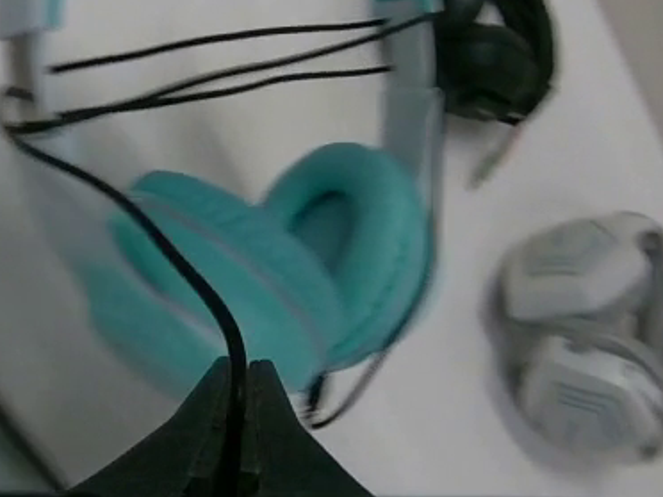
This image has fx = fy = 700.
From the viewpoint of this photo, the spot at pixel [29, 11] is 16.9 centimetres away.
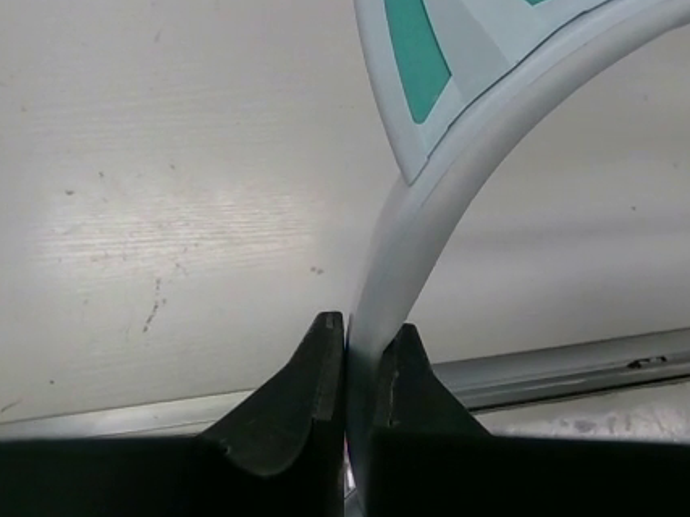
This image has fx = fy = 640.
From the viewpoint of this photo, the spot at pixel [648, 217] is 51.1 centimetres away.
